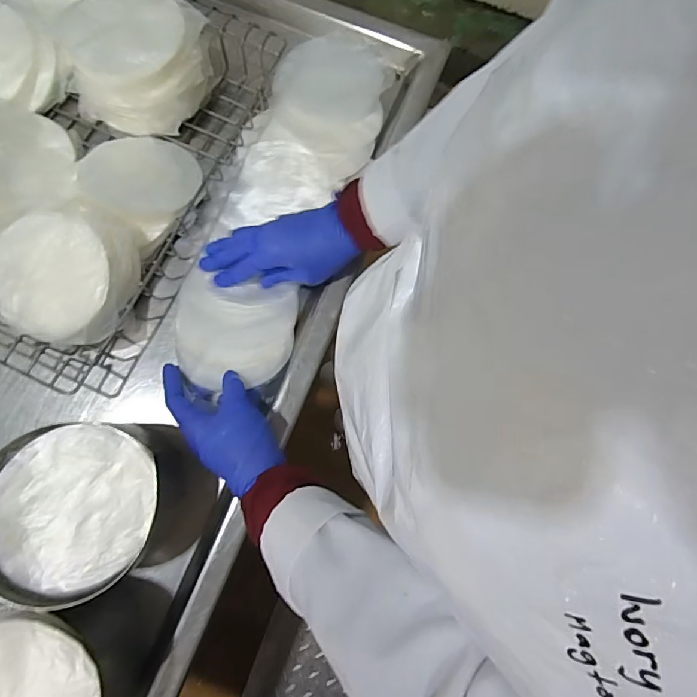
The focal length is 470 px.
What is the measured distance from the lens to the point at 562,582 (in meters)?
0.130

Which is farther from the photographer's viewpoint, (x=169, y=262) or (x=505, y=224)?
(x=169, y=262)

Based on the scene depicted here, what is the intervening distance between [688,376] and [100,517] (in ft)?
1.351

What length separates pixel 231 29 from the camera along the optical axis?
0.548 metres

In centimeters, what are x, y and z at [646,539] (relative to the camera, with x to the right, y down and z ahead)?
(7.1, 4.5, 11.4)

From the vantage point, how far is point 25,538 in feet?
1.201

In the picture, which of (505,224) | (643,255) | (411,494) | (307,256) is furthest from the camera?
(307,256)

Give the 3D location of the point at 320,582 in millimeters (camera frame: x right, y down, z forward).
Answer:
(-19, 161, 327)

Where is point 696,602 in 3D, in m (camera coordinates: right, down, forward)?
(0.078, 0.057, 0.107)

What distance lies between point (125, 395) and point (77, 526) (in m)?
0.154

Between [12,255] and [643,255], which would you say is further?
[12,255]

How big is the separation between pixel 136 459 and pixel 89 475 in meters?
0.037

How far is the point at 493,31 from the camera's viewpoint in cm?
137.6

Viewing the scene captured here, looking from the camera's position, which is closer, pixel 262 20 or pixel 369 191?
pixel 369 191

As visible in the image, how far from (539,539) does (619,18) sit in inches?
5.22

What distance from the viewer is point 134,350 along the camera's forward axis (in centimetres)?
50.8

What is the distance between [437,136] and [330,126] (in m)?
0.205

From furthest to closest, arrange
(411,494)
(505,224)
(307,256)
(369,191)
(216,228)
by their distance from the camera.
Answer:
(216,228) > (307,256) > (369,191) > (411,494) > (505,224)

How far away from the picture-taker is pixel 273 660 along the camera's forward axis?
3.101 ft

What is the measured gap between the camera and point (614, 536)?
0.390 ft

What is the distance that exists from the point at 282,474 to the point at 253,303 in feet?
0.644

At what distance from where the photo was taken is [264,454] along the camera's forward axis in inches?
16.25

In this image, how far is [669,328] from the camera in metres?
0.106
